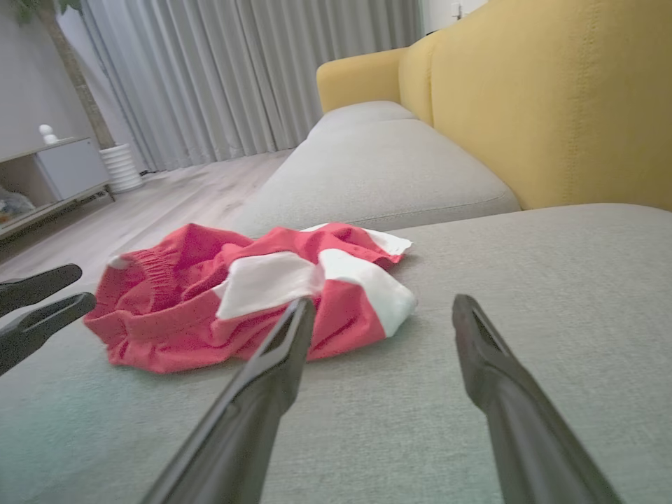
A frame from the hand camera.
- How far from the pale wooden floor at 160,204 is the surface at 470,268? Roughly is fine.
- It's about 2.6 m.
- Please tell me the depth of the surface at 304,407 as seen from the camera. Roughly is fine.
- I'd say 0.2 m.
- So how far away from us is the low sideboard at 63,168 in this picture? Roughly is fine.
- It's about 2.5 m away.
